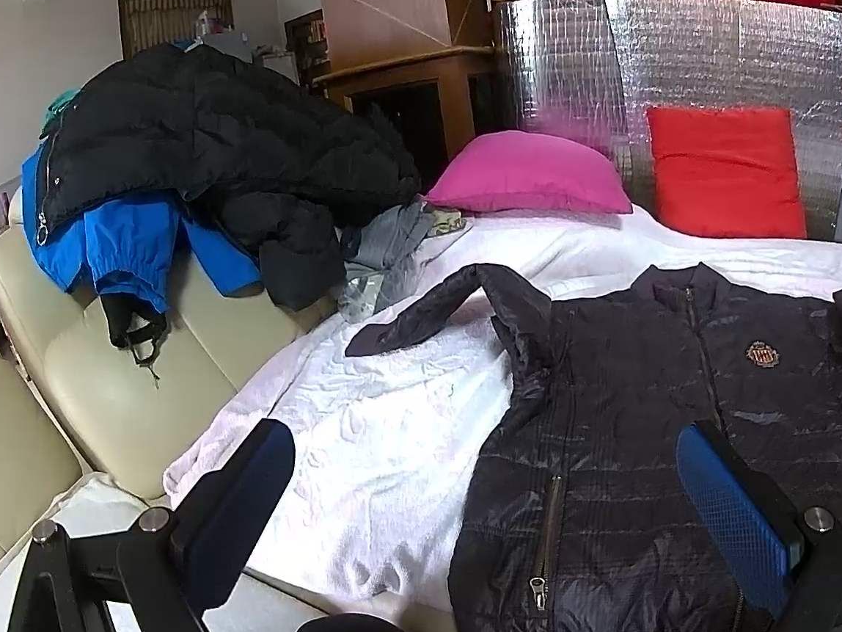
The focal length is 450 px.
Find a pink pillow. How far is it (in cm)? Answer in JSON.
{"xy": [511, 167], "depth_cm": 87.8}
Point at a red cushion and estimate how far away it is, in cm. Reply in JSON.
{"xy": [727, 174], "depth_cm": 98.6}
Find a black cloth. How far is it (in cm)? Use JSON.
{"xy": [576, 502], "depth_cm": 37.6}
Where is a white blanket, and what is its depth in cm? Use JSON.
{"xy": [389, 432], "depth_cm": 52.7}
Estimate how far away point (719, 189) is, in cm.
98.0
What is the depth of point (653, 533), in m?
0.326
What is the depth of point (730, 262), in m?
0.781
